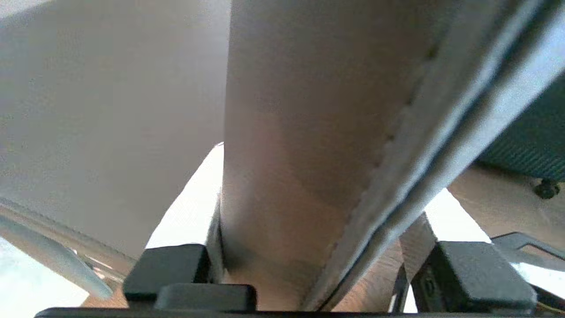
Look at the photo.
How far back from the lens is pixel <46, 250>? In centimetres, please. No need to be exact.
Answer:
roughly 37 centimetres
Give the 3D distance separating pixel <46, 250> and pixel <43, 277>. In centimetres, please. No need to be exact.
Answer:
roughly 40 centimetres
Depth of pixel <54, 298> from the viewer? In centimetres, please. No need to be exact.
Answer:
roughly 62 centimetres
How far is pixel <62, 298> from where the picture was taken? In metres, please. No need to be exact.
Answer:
roughly 0.62 metres
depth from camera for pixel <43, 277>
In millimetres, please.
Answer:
roughly 648 millimetres
